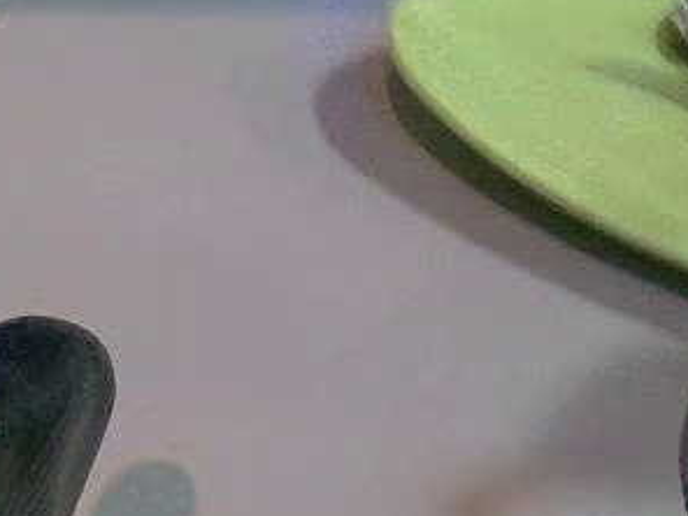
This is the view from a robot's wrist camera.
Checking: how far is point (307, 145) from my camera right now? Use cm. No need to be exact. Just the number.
26
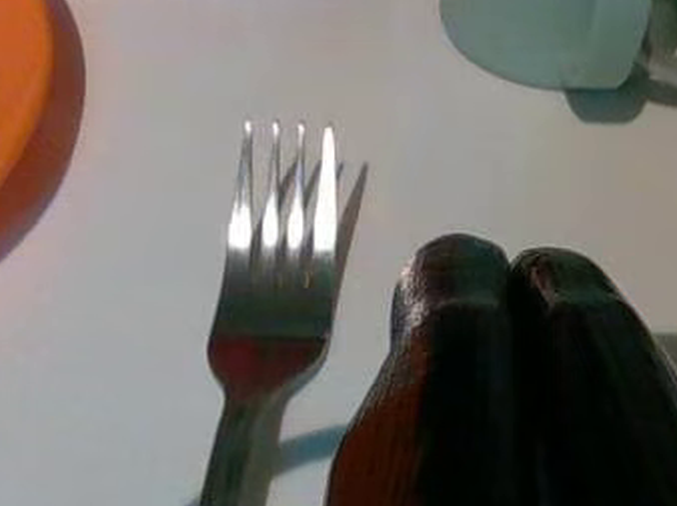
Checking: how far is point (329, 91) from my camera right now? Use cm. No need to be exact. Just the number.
24
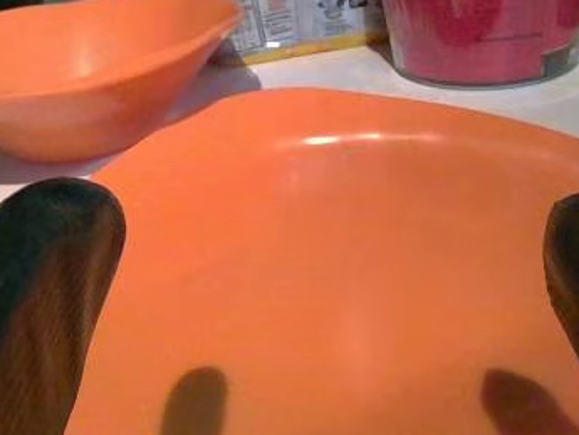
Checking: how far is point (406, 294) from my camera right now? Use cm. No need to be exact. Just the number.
22
